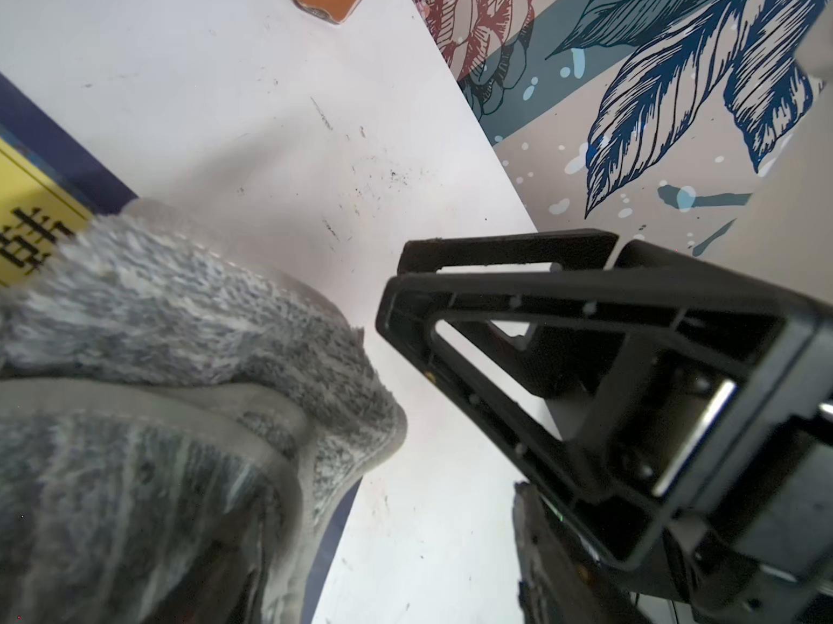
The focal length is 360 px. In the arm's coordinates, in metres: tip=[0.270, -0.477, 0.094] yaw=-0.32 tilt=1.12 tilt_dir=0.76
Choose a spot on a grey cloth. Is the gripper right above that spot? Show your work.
Grey cloth: at (144, 313)
Where the gripper would land: (258, 495)
Gap right in the picture: about -0.061 m
Gap up in the picture: about 0.041 m
Picture right, in the arm's axes = (cos(yaw), sin(yaw)) = (cos(-0.32), sin(-0.32)) = (0.949, -0.315)
Picture up, in the arm's axes = (-sin(yaw), cos(yaw)) = (0.315, 0.949)
Move = gap right * picture right + gap up * picture up = -0.061 * (0.949, -0.315) + 0.041 * (0.315, 0.949) = (-0.045, 0.058) m
Target = tip + move = (0.270, -0.477) + (-0.045, 0.058) = (0.225, -0.419) m
Distance to move = sqrt((-0.045)^2 + 0.058^2) = 0.073 m
Lined up (within 0.02 m)? 0.073 >= 0.02, so no
